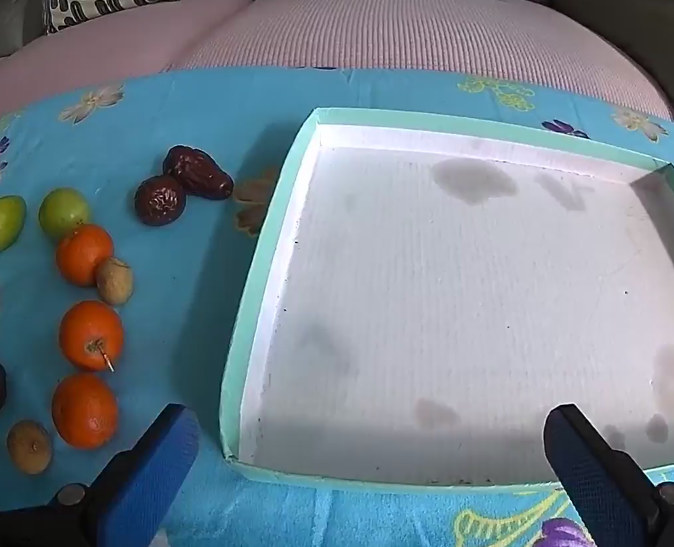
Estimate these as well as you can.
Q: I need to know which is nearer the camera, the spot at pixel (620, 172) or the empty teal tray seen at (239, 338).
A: the empty teal tray seen at (239, 338)
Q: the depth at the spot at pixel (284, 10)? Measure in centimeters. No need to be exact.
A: 54cm
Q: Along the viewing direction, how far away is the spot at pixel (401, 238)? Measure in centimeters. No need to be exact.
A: 23cm
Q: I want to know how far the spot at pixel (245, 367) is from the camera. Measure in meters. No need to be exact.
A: 0.16m
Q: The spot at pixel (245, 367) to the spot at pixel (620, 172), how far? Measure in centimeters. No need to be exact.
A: 30cm
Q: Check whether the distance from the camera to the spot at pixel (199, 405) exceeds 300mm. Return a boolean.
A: false
